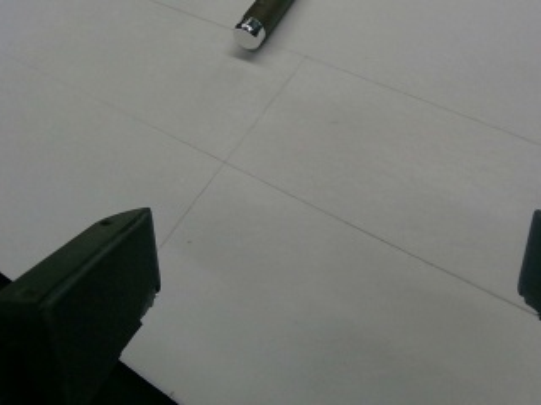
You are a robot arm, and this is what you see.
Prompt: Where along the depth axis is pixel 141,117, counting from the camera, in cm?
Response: Approx. 23.5 centimeters.

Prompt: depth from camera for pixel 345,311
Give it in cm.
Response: Approx. 16.8 centimeters.

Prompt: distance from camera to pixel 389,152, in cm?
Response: Approx. 20.0 centimeters.

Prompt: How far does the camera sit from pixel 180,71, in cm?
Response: Approx. 24.8 centimeters.

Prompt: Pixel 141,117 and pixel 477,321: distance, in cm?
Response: Approx. 21.7 centimeters.

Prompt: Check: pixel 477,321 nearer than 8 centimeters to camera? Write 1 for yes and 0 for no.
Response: 0

